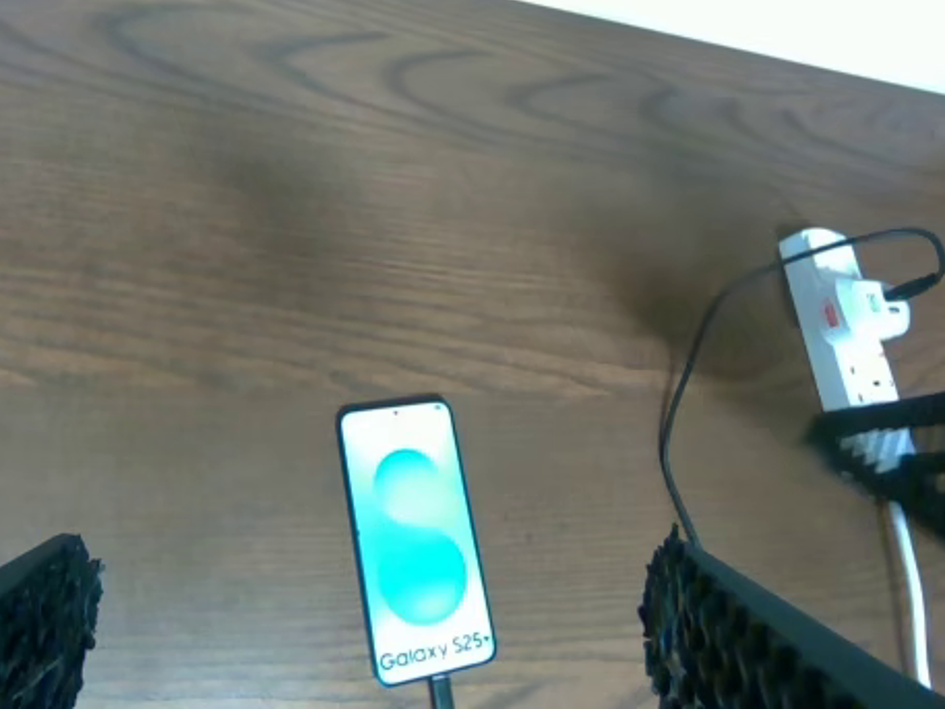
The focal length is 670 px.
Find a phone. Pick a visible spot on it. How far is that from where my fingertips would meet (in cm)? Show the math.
Where the fingertips would meet: at (370, 575), depth ≈ 9.5 cm
Phone: at (410, 515), depth ≈ 40.3 cm
Ahead = object depth - fingertip depth = 40.3 - 9.5 = 30.8 cm
Right of the fingertips ≈ 2.1 cm
Down from the fingertips ≈ 7.3 cm
Straight-line distance = √(ahead² + right² + down²) = √(30.8² + 2.1² + 7.3²) = 31.7 cm
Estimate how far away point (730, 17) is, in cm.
61.9
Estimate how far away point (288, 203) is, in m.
0.451
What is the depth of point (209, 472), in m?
0.383
